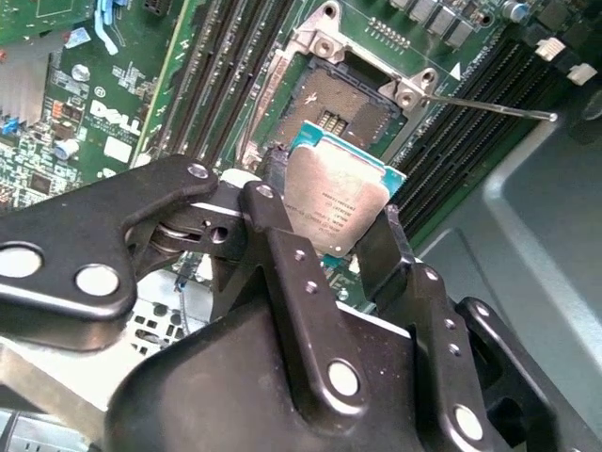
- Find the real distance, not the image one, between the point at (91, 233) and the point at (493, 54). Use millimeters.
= 180
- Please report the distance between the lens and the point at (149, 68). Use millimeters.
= 180
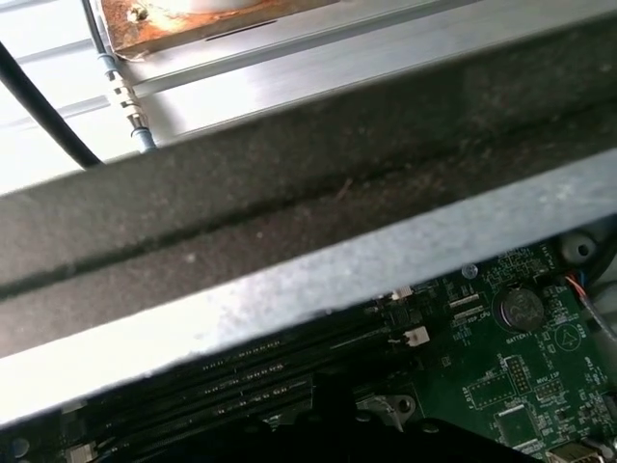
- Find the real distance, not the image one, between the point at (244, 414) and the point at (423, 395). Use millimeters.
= 81
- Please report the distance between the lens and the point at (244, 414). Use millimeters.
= 168
